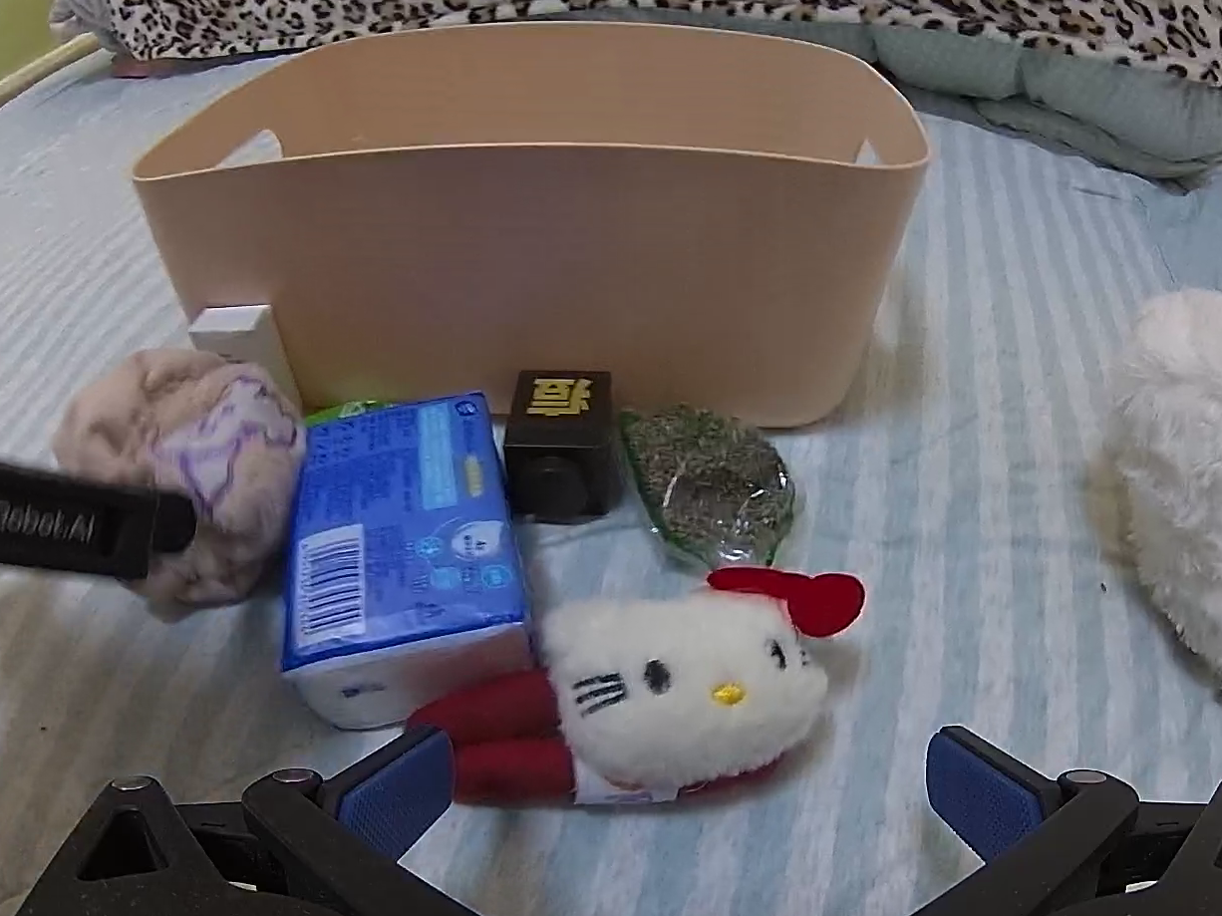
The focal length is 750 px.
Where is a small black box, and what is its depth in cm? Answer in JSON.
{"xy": [560, 445], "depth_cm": 22.7}
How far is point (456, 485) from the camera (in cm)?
20.4
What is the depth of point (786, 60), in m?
0.317
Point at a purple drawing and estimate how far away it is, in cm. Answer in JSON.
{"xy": [196, 470], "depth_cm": 17.6}
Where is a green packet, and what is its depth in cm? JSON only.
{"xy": [716, 479], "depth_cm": 23.2}
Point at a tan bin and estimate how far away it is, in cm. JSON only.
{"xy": [525, 259], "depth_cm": 21.5}
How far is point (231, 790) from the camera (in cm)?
17.4
